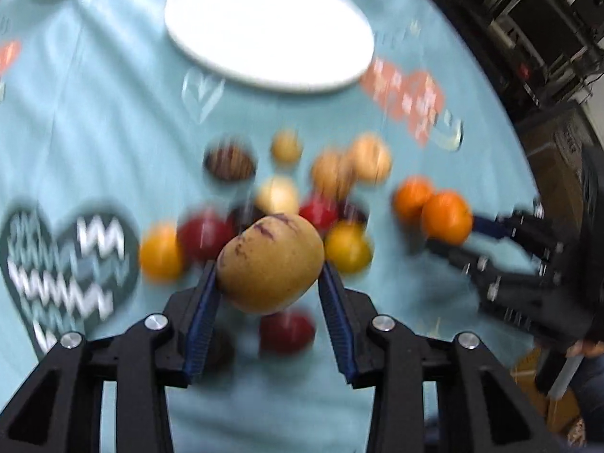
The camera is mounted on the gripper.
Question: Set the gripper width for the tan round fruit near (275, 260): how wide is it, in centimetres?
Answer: 4.1cm.

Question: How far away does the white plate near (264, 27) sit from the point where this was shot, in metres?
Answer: 0.327m.

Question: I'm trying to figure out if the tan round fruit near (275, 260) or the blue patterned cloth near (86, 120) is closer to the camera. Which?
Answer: The tan round fruit.

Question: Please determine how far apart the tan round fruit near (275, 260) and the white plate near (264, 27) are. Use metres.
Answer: 0.324m.

